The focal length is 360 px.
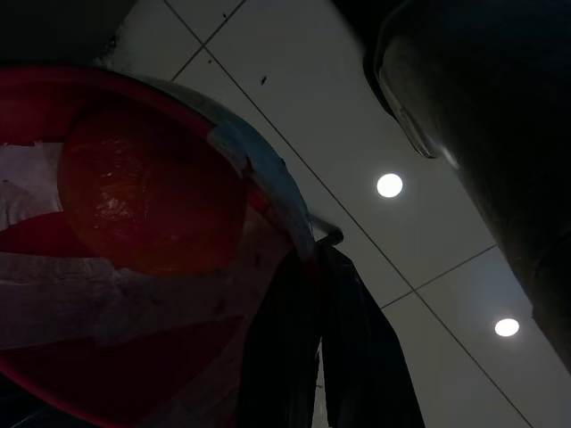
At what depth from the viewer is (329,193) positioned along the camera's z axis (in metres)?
0.755

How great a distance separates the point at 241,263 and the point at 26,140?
0.091m

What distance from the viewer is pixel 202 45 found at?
2.228 ft

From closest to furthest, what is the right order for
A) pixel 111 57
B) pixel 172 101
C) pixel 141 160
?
1. pixel 172 101
2. pixel 141 160
3. pixel 111 57

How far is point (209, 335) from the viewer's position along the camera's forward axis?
15.4cm

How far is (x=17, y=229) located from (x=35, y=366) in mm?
53

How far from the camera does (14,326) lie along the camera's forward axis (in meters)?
0.137

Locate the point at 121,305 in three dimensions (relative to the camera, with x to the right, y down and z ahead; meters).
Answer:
(-0.074, 0.041, 0.160)

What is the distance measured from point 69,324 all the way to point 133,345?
0.028m

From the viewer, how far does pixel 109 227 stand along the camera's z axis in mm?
151

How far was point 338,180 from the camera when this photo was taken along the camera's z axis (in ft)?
2.428

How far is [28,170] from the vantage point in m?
0.134

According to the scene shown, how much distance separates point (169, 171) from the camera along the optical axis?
13.3 centimetres

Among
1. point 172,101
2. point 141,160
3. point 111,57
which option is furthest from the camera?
point 111,57

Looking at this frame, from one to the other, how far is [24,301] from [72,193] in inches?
1.86

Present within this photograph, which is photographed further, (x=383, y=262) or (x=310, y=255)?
(x=383, y=262)

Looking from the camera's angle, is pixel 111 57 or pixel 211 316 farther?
pixel 111 57

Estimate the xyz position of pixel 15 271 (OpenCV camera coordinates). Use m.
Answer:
(-0.108, 0.023, 0.142)

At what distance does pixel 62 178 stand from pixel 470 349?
0.935m

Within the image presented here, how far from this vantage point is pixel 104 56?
740 mm

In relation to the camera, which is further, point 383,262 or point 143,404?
point 383,262

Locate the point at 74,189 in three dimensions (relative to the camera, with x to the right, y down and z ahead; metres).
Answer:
(-0.086, -0.010, 0.144)
